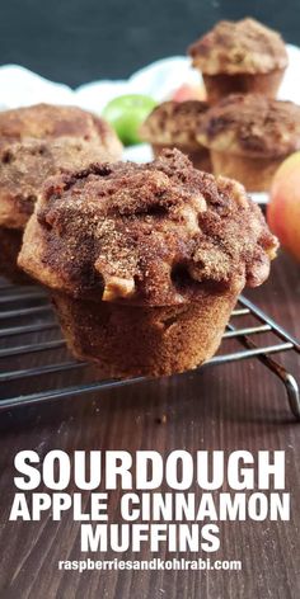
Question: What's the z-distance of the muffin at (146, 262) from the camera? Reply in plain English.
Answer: That's 0.397 m.

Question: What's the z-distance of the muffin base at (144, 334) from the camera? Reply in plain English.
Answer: That's 0.422 m.

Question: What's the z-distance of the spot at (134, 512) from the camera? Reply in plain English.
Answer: That's 0.394 m.

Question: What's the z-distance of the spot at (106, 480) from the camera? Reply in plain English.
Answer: That's 0.408 m.

